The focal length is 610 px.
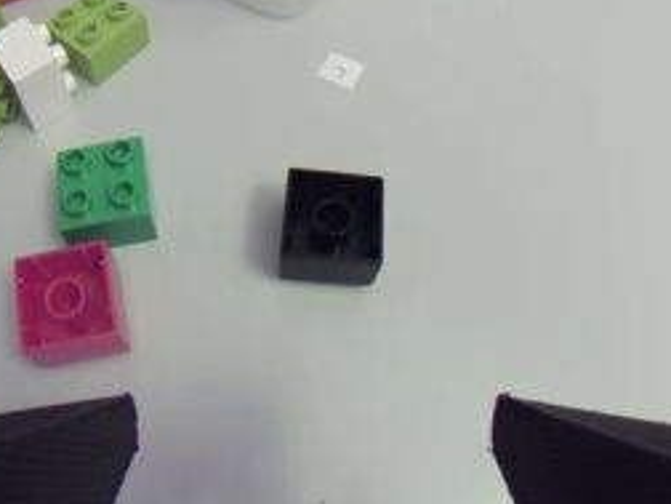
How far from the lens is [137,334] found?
0.190 meters

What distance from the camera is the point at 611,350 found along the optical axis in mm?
208

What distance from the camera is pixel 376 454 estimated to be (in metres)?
0.184

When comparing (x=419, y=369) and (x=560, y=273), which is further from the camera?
(x=560, y=273)

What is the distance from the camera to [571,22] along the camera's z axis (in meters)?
0.280

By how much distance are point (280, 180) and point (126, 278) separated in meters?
0.066

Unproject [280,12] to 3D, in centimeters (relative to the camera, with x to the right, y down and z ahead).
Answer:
(-2.3, -10.4, 24.8)

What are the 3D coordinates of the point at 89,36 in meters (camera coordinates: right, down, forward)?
(-0.095, -0.084, 0.211)

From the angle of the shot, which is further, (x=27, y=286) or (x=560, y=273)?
(x=560, y=273)

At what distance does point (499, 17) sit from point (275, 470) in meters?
0.228

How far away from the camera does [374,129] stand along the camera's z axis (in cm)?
23.5

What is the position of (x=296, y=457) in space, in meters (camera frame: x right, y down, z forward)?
(-0.012, 0.064, 0.181)

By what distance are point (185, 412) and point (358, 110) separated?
0.133 meters

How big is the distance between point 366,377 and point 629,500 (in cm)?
13.3

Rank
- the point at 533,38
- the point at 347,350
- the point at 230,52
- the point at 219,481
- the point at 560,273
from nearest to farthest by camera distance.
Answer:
the point at 219,481 < the point at 347,350 < the point at 560,273 < the point at 230,52 < the point at 533,38

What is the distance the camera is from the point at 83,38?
0.211m

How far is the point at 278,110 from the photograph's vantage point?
0.233 m

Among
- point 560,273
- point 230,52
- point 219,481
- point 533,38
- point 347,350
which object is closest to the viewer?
point 219,481

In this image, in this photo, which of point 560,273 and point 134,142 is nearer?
point 134,142

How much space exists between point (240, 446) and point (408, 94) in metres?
0.153

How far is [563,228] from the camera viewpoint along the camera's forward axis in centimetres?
22.7

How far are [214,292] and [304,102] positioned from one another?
0.283 feet

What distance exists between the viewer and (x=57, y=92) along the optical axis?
21.0 centimetres
